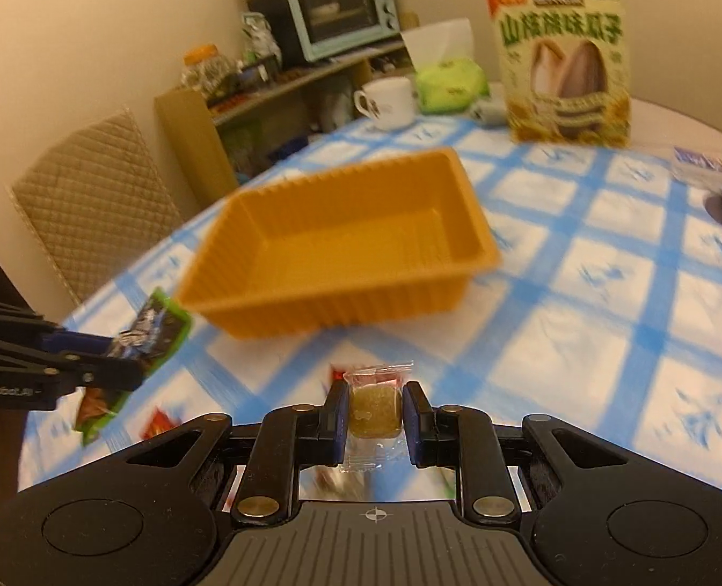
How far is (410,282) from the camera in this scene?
0.279 metres

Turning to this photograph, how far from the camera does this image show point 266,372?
330 millimetres

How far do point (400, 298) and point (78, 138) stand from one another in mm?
1063

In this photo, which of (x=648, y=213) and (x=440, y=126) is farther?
(x=440, y=126)

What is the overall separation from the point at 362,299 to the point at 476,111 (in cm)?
48.1

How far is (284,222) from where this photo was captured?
47.0 centimetres

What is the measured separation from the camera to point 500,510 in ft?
0.179

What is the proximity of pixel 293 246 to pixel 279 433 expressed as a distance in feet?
1.284

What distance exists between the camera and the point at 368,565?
1.76 inches

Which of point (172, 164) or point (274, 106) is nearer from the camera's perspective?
point (172, 164)

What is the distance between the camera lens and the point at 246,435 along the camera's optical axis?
0.284 ft

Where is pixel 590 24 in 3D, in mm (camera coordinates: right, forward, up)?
(294, 371, 352)

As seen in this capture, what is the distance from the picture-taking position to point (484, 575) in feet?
0.135

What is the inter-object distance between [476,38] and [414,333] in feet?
4.195

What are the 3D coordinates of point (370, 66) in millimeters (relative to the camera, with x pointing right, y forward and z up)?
(25, 1227, 782)

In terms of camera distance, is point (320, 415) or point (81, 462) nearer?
point (320, 415)

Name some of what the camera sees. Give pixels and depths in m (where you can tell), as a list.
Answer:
- sunflower seed bag (567, 64): 0.426 m
- clear-wrapped yellow-green candy (375, 409)

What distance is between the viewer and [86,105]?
0.939 metres
